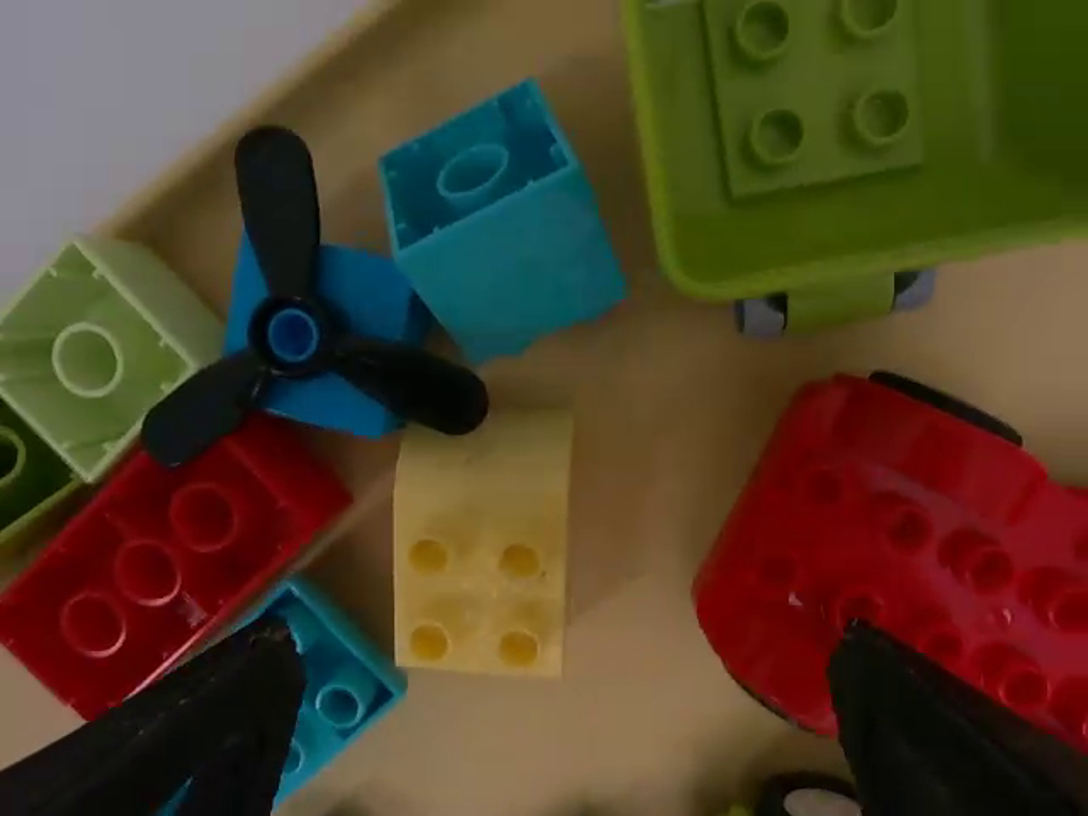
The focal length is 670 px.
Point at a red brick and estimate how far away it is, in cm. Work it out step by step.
Location: (160, 570)
Edges: (40, 680), (291, 429)
Apparent span = √((291 - 40)² + (680 - 429)²) = 355 px
Real span ≈ 6.8 cm
Distance from the camera = focal length · real span / apparent span = 670 · 6.8 / 355 = 12.8 cm
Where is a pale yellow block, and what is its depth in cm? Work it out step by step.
Location: (481, 544)
Edges: (393, 538), (566, 544)
Apparent span = √((566 - 393)² + (544 - 538)²) = 173 px
Real span ≈ 3.1 cm
Distance from the camera = focal length · real span / apparent span = 670 · 3.1 / 173 = 12.0 cm
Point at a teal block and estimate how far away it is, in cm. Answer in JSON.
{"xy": [507, 230], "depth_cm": 10.4}
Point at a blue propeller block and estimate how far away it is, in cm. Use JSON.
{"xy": [293, 334], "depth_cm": 11.1}
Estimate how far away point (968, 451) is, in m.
0.105
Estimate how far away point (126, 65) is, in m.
0.134
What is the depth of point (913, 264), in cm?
8.7
